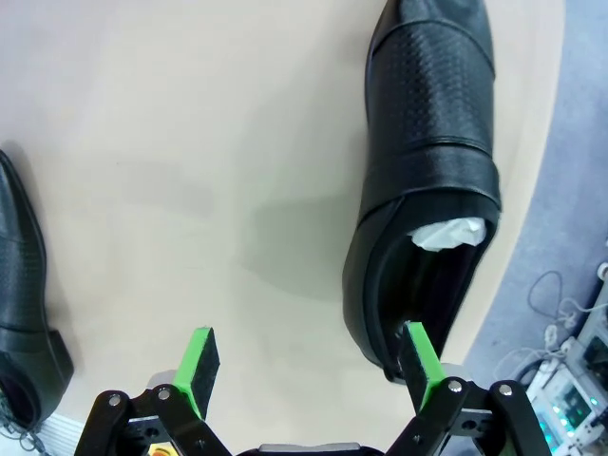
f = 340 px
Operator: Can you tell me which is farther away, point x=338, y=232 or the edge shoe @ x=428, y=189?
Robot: Point x=338, y=232.
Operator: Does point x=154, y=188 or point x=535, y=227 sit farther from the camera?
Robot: Point x=535, y=227.
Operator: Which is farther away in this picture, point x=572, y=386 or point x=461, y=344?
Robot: Point x=572, y=386.
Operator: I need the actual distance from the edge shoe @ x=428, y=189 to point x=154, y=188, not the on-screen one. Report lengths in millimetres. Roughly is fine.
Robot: 190 mm.
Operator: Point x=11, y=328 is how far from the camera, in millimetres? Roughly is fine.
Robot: 211 mm.
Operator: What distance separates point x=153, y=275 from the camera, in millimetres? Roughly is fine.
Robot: 268 mm.
